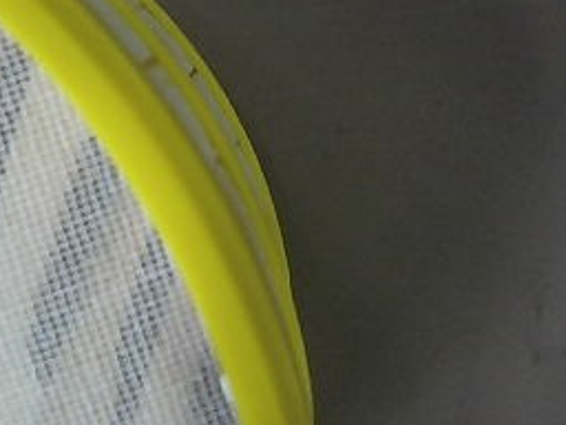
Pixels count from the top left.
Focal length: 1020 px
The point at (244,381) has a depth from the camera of 10.8 cm.
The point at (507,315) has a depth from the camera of 24.4 cm.
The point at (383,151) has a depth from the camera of 23.5 cm.
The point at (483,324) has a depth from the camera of 24.4 cm.
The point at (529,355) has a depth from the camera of 24.6 cm.
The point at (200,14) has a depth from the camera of 22.7 cm.
